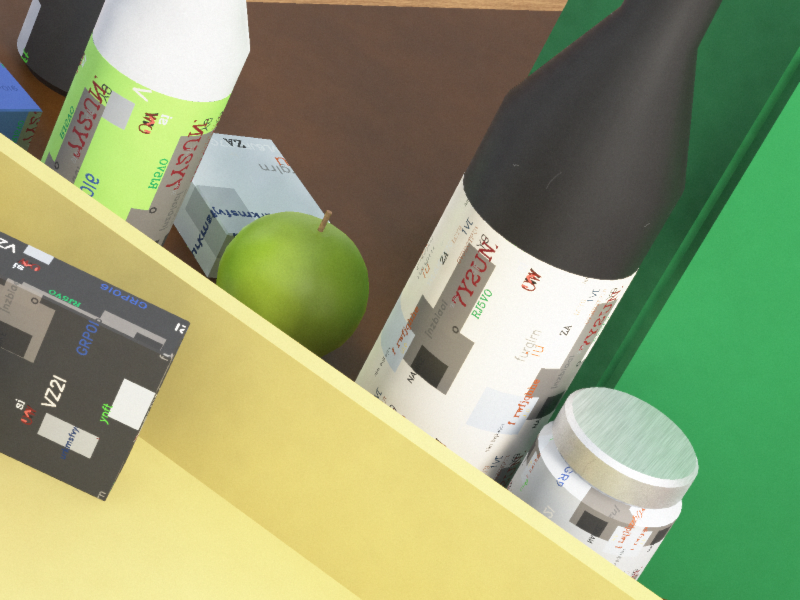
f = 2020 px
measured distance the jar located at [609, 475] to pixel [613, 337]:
91 millimetres
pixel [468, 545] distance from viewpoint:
752 millimetres
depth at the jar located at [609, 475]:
746 millimetres
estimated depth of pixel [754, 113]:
763 millimetres
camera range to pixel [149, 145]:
824 millimetres
